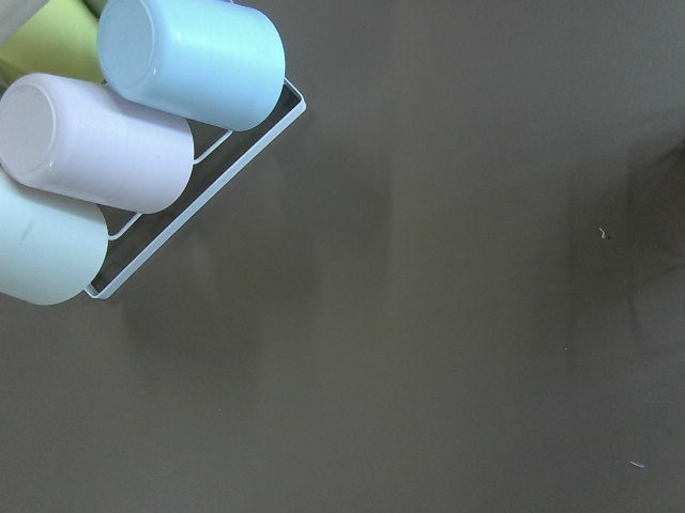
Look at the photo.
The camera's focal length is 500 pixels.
1. Depth-wise, which is further back, point <308, 293> or point <104, 123>?
point <308, 293>
2. Guess how far point <60, 311> is from the lens. Answer in inches.
16
3. What's the camera depth reading for point <237, 440>? Answer in inches.
15
4. Is point <376, 89> nearer than 30 in to the camera or not? Return a boolean.
true
5. Please tell me the depth of point <518, 224> as seen from the camera. Answer in inches.
15
6. What distance separates point <308, 293> from point <376, 89>? Answer in inches.
7
7. Please report the distance between the lens and point <107, 431>. Answer in inches.
15
